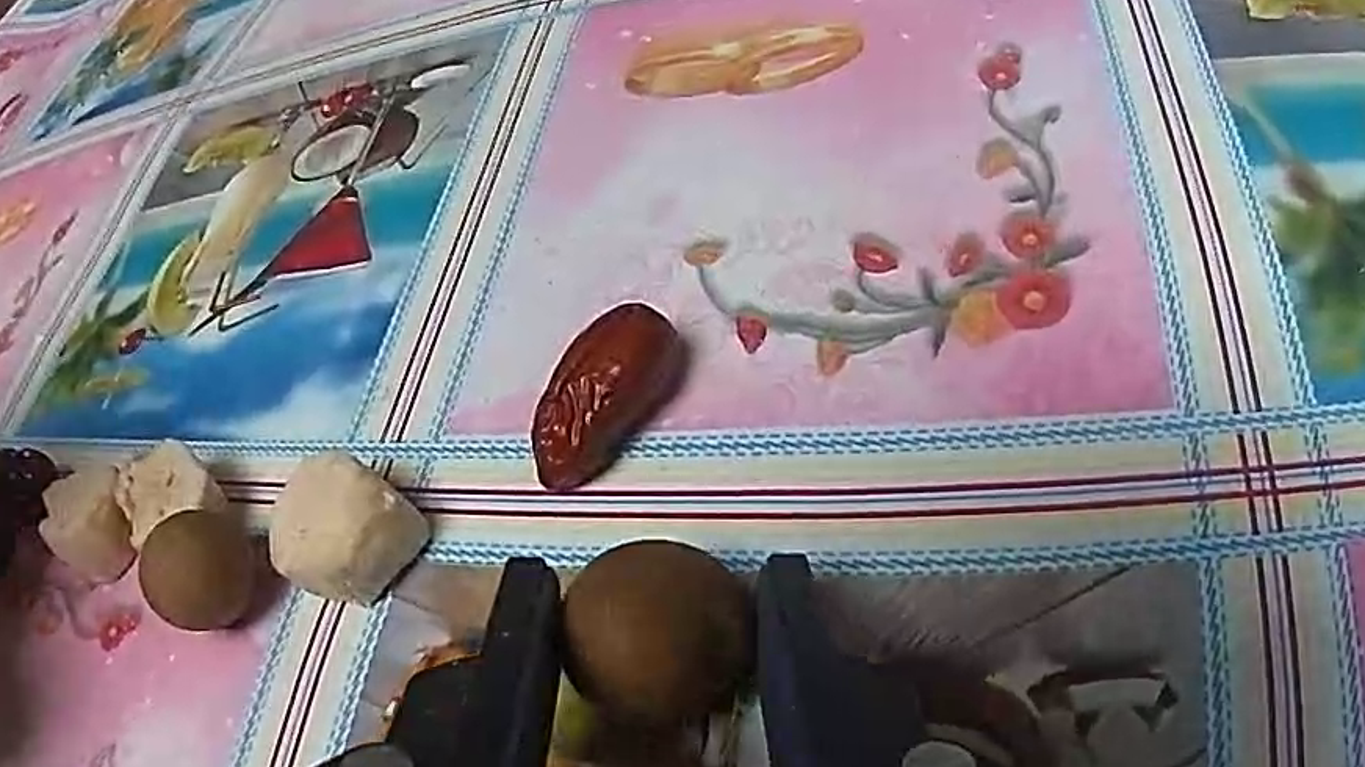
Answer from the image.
Prompt: In the camera's view, which way would the pale lumpy fruit located at x=351, y=526 need to slide to line up with the round brown fruit located at x=659, y=628: right or left?
A) right B) left
Response: A

Prompt: After rotating the image 360 degrees, does the wrinkled red date located at x=605, y=393 appear to the left of the dark date located at x=18, y=479?
A) yes B) no
Response: B

Prompt: Coming at the wrinkled red date located at x=605, y=393 from the side opposite the pale lumpy fruit located at x=351, y=526: is that the right or left in the camera image?
A) right B) left
Response: A

Prompt: Measuring horizontal pixel position from the image's left edge, is the dark date located at x=18, y=479 nearer to that edge than the round brown fruit located at x=659, y=628?
A) no B) yes
Response: B

